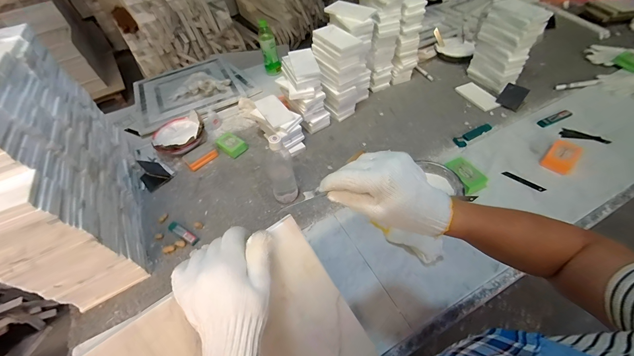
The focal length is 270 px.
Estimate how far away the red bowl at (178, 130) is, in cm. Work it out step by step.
Edge pixels: (153, 148), (204, 122)
Physical span ≈ 18.7 cm
Span in the image = √((204 - 153)² + (148 - 122)²) = 57 px
Depth = focal length × physical span / span in the image = 270 × 18.7 / 57 = 88.6 cm
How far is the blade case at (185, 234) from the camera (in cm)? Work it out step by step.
Edge pixels: (170, 223), (196, 242)
Physical span ≈ 8.4 cm
Span in the image = √((196 - 170)² + (242 - 223)²) = 32 px
Depth = focal length × physical span / span in the image = 270 × 8.4 / 32 = 70.9 cm
